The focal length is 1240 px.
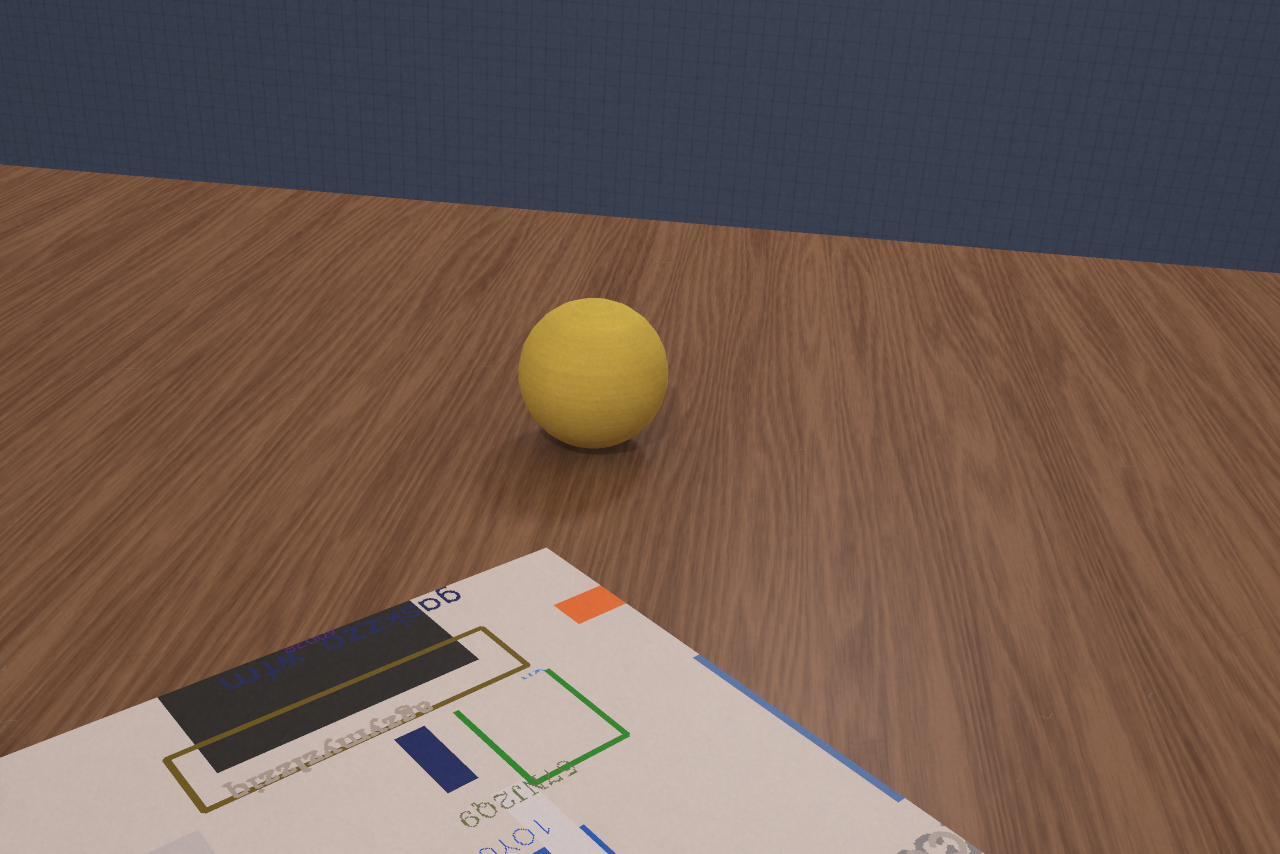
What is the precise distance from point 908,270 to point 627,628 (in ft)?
1.05

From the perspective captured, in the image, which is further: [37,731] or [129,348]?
[129,348]

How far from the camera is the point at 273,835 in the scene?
0.635ft

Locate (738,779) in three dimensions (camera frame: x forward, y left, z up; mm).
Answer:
(211, -17, -60)

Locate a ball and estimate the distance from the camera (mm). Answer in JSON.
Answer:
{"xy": [593, 373], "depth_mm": 333}

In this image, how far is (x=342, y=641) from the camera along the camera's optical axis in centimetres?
24.0

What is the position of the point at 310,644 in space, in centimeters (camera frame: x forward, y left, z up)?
(23.8, 6.3, -4.2)

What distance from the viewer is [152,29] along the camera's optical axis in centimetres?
269.8

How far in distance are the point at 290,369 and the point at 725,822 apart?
0.814 ft

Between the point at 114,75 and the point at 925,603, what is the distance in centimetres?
287.8

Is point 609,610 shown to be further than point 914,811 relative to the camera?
Yes

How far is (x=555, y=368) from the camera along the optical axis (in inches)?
13.21

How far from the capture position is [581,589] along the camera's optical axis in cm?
26.0

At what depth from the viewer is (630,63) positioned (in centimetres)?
252.6

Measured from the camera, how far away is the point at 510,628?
24.6 centimetres

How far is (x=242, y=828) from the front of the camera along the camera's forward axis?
194mm

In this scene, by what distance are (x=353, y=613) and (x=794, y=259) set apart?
306 millimetres

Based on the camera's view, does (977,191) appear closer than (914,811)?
No
